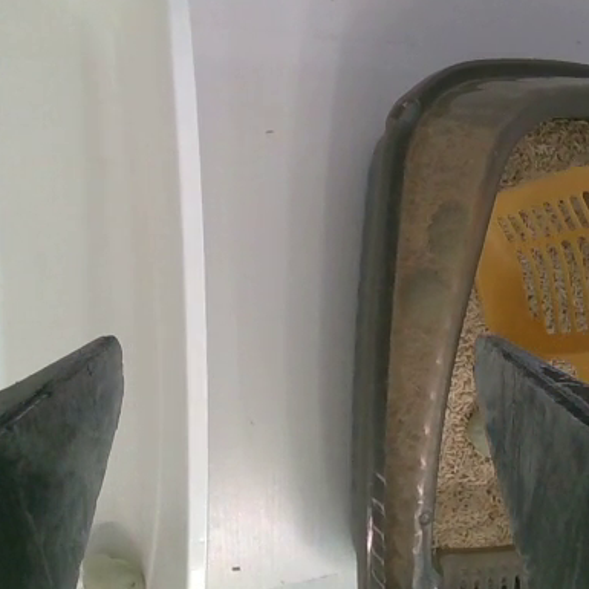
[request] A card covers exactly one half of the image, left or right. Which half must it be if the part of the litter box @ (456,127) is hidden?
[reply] right
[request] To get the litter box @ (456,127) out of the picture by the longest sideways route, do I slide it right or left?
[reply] left
